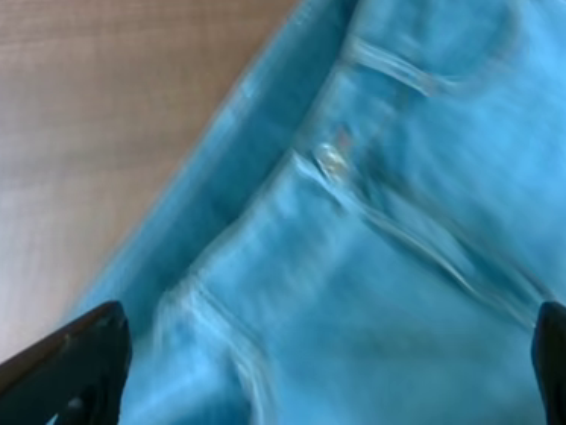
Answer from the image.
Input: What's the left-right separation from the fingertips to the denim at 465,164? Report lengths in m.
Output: right by 0.079
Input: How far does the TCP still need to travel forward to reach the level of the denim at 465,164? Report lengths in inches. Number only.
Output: 7.8
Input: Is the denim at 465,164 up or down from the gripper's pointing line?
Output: down
